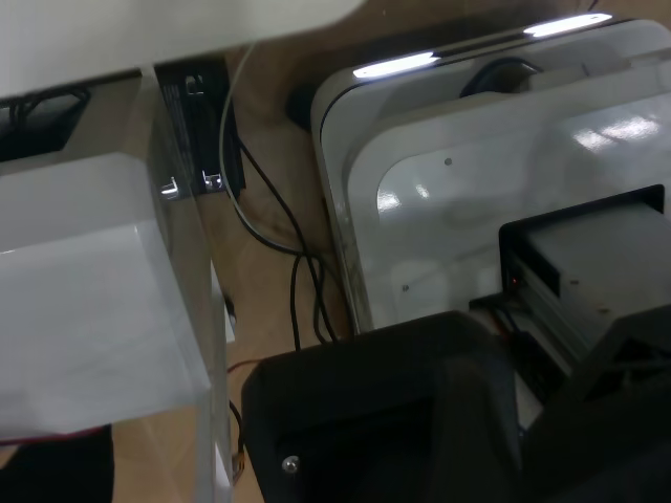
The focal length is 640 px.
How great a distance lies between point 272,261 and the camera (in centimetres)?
47.6

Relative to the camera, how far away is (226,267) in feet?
1.551

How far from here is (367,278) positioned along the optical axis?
398mm

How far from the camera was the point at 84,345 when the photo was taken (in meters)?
0.288

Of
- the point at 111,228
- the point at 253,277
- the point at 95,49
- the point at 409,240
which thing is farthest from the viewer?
the point at 253,277

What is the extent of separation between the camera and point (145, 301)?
280 millimetres

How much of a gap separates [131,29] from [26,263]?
129 mm

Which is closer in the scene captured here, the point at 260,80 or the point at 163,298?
the point at 163,298

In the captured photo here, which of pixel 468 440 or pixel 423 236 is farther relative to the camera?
pixel 423 236

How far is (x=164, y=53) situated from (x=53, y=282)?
0.129 meters

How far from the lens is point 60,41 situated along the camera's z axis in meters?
0.312

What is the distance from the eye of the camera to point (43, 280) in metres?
0.267

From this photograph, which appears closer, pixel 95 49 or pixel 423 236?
pixel 95 49

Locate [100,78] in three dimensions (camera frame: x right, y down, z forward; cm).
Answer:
(-13.6, -10.2, 36.5)

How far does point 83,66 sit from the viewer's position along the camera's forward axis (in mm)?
319

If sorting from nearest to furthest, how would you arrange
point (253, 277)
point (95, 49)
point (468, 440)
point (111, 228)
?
point (468, 440), point (111, 228), point (95, 49), point (253, 277)

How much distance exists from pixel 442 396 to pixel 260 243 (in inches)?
14.54

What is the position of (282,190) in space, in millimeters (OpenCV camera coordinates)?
(-42, -49, 451)

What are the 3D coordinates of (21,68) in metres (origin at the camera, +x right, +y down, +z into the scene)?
(-0.156, -0.093, 0.315)

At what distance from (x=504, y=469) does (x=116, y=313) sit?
22.8 cm

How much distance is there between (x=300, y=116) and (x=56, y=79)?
154 millimetres

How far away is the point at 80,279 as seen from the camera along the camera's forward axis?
269 millimetres
